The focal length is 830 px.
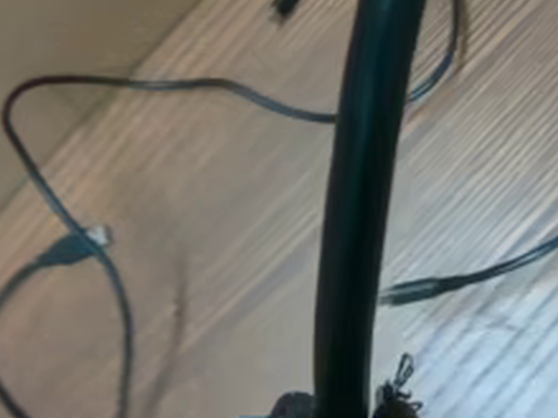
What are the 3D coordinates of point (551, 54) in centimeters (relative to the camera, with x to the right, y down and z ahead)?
(15.2, -8.6, 43.9)

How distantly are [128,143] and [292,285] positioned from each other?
0.146 m

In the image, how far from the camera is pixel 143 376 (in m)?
0.494

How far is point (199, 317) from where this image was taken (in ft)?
1.600

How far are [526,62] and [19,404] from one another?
0.360 meters

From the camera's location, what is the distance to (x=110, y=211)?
0.524m

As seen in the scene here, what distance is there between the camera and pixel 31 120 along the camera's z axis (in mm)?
517

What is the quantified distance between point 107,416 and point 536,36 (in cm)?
32.7

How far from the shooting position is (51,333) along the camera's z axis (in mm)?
523

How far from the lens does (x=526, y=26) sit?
17.61 inches

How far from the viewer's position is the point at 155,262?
506 mm

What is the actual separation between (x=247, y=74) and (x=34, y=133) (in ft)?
0.451

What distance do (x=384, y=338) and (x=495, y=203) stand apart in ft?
0.307

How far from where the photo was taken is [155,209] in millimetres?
513

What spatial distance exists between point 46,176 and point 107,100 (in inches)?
2.47

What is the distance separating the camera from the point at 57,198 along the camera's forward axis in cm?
54.2

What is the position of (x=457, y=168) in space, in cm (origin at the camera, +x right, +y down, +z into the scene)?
(9.9, -2.3, 44.7)

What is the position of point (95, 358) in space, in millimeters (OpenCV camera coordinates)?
(-106, 87, 508)
